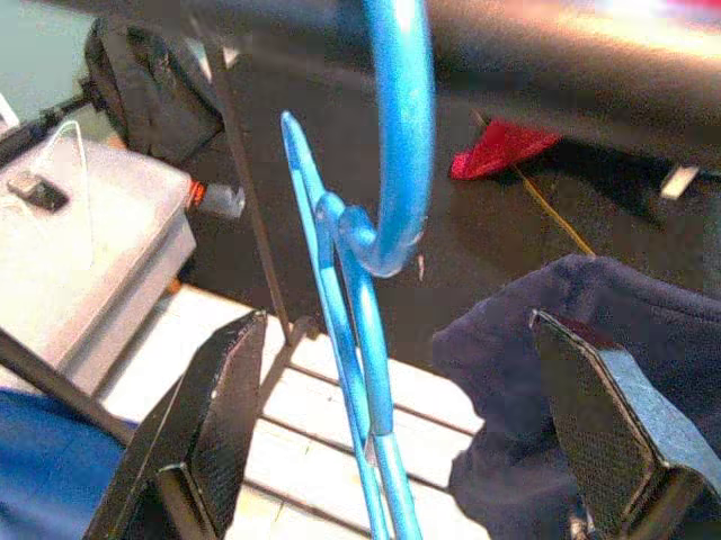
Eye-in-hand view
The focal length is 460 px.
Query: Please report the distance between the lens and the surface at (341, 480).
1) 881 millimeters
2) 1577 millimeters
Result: 1
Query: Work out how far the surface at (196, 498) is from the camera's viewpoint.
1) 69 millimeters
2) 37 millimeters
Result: 1
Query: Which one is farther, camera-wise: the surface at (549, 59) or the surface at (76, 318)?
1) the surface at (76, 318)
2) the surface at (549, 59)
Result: 1
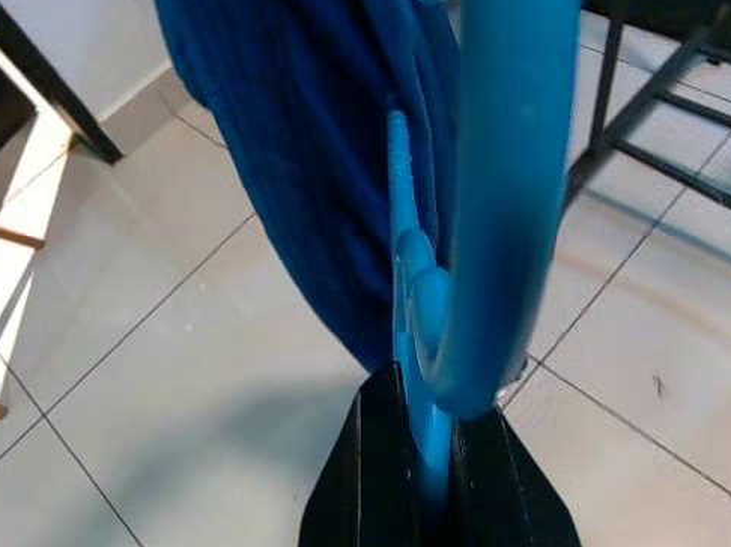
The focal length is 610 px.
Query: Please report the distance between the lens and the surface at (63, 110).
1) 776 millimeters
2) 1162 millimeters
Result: 2
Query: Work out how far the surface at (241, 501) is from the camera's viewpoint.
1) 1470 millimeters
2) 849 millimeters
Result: 2
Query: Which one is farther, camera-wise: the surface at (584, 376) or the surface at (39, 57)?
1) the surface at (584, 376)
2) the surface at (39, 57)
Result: 2
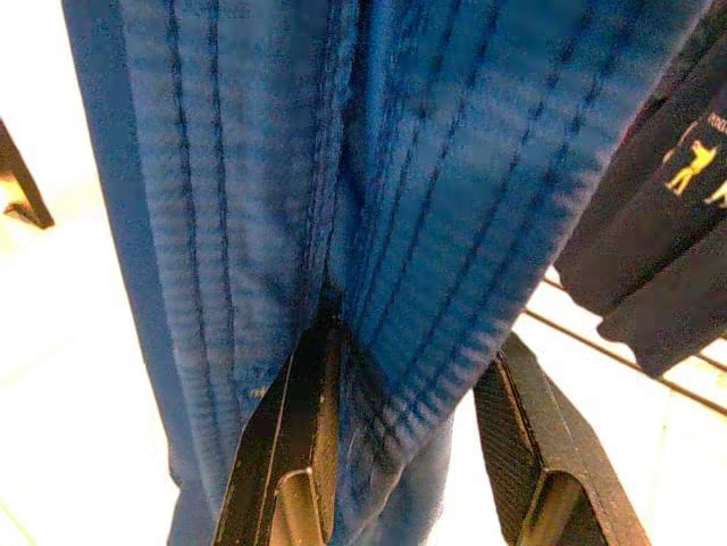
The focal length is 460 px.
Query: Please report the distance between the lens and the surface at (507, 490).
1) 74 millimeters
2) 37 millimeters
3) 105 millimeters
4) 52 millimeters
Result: 1
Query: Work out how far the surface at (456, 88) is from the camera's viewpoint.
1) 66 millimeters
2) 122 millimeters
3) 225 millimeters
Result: 1
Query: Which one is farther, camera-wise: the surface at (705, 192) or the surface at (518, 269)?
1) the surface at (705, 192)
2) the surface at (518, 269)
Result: 1
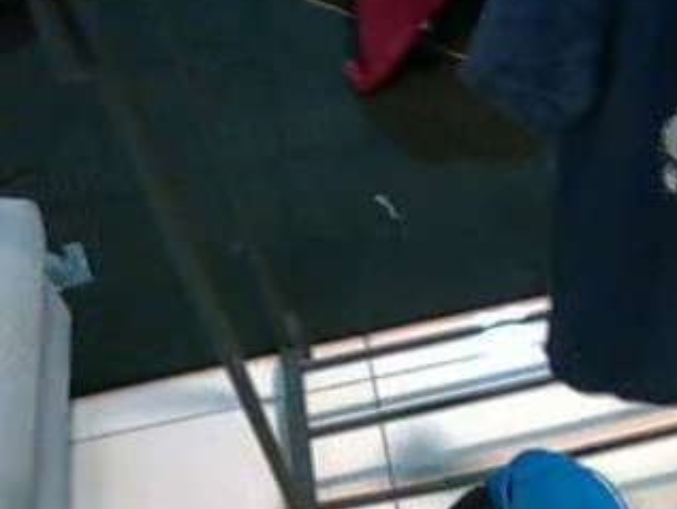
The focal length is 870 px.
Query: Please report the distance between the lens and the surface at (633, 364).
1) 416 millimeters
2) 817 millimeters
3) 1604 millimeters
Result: 2
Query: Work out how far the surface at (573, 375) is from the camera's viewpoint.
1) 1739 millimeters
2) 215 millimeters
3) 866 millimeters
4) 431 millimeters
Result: 3
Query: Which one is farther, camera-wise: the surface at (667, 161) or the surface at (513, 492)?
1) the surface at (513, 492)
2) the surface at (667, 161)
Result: 2
